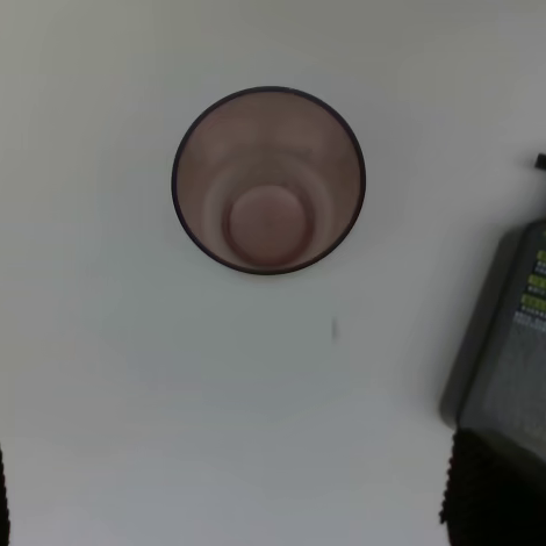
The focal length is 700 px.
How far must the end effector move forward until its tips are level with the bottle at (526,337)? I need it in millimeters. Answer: Roughly 166 mm.
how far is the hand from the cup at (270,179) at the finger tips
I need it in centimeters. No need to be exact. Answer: Roughly 24 cm.
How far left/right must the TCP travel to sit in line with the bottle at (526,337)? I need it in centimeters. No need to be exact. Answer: 13 cm to the right.
